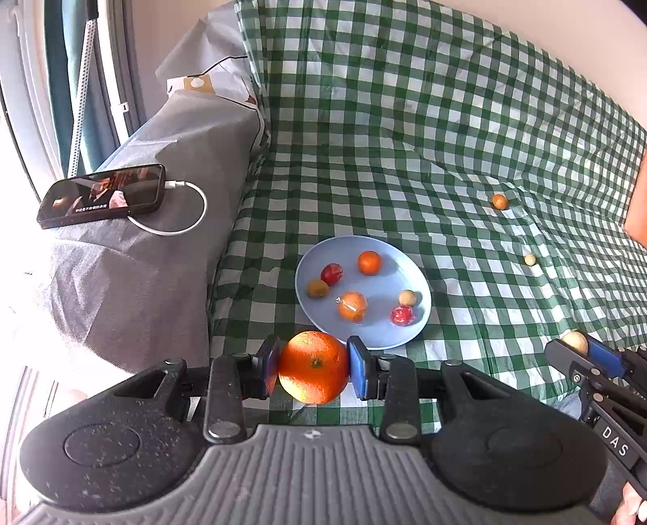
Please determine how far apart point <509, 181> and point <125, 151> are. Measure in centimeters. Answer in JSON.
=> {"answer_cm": 88.7}
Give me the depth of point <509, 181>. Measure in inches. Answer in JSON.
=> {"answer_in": 27.2}
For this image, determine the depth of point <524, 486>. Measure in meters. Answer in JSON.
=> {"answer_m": 0.034}
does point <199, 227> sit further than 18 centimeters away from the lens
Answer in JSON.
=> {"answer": true}
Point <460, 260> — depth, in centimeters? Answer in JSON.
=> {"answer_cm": 50.6}
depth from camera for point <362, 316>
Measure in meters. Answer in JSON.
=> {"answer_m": 0.386}
